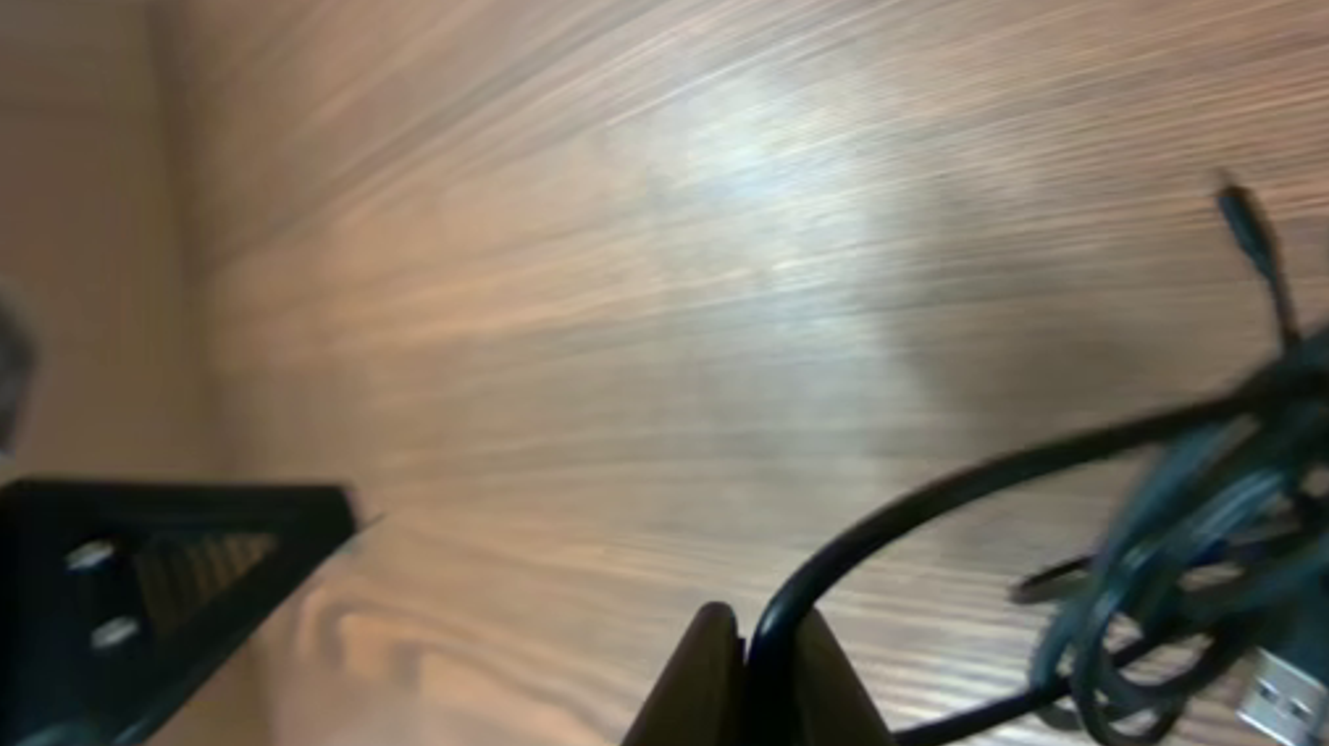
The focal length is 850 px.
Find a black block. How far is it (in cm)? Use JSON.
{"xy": [130, 610], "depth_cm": 21.1}
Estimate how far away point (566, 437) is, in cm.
50.9
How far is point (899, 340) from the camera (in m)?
0.364
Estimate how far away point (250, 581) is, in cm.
22.7
